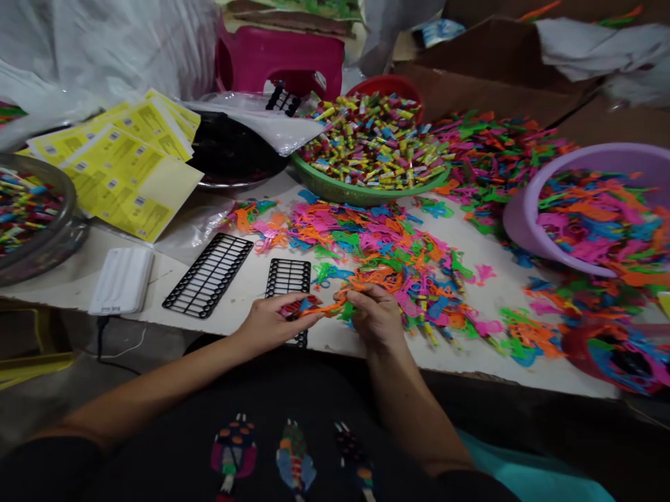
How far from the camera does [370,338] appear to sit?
30.0 centimetres

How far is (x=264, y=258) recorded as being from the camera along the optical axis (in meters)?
0.43

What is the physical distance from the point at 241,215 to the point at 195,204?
0.447 ft

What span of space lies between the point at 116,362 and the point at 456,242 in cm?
119.9

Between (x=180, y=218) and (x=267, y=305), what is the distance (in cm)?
32.7

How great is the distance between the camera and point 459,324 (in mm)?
481

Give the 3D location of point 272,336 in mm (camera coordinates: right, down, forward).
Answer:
(-69, 124, 232)

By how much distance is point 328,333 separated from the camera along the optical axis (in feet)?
1.32

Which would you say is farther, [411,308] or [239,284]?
[411,308]

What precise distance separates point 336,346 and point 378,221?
344mm

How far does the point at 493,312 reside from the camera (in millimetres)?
546

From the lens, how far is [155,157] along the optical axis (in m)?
0.34

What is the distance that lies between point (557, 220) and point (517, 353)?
340mm

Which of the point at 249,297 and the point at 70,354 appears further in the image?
the point at 70,354

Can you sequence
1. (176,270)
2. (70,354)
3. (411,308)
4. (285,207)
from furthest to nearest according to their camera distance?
(70,354)
(285,207)
(411,308)
(176,270)

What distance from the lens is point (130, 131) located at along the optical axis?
1.147 ft

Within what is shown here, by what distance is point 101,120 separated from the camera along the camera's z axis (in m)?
0.34

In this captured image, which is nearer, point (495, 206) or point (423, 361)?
point (423, 361)

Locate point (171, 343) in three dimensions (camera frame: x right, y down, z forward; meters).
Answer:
(-0.600, 0.458, 0.708)

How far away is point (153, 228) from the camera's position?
0.36 meters

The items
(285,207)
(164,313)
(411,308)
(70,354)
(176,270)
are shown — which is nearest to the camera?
(164,313)

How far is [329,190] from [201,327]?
0.42 m

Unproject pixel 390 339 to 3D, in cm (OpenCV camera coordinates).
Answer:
(6.4, 14.2, 28.8)
